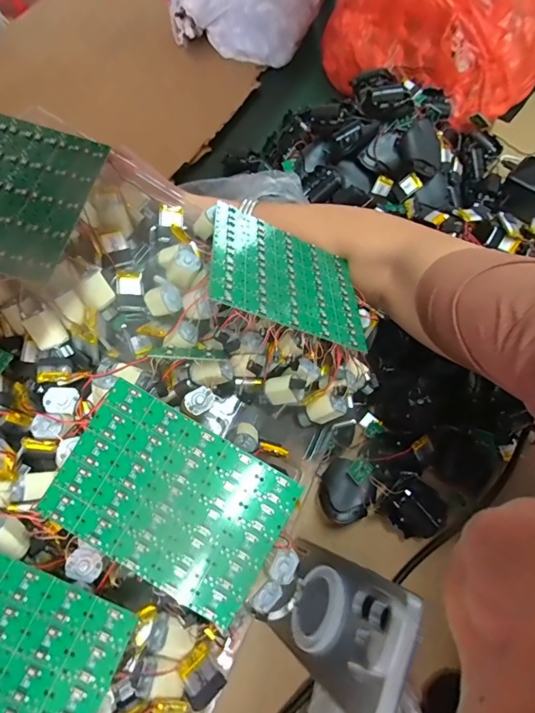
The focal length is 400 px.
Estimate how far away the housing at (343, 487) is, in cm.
39.3
